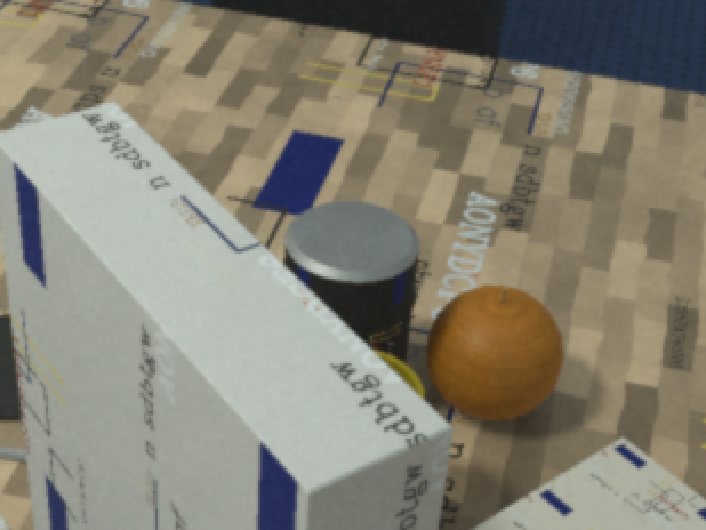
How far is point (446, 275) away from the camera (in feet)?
3.015

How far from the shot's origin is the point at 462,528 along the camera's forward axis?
2.422 ft

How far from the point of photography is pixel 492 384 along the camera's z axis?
76.5cm

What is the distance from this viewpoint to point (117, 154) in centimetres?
50.4

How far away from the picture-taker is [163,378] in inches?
17.34

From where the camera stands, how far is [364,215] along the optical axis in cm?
77.4
